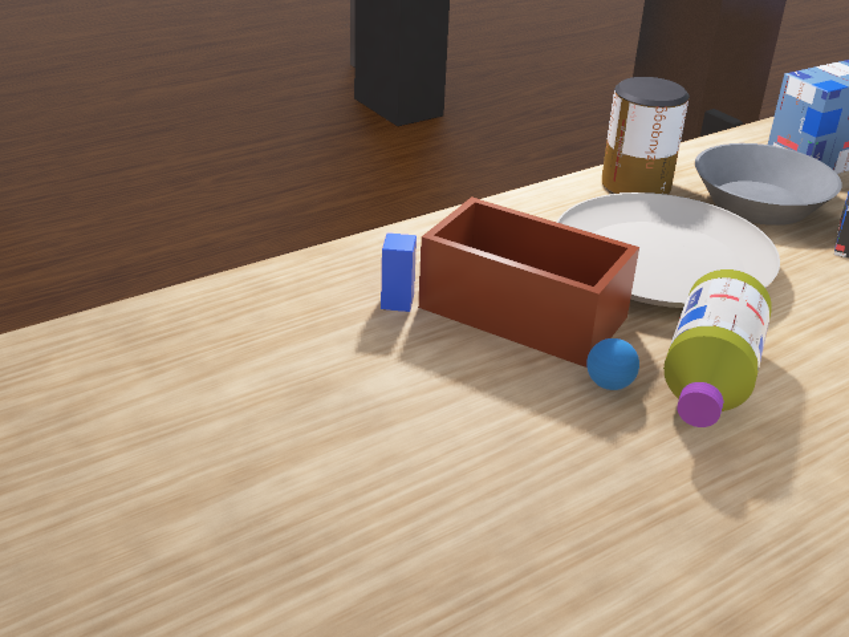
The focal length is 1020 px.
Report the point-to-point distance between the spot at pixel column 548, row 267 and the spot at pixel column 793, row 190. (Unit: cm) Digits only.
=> 36.2
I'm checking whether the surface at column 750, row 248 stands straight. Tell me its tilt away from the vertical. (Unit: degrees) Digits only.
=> 60
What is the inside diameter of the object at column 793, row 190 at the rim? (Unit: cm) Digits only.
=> 14.0
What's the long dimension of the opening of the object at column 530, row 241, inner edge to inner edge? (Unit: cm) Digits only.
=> 14.2
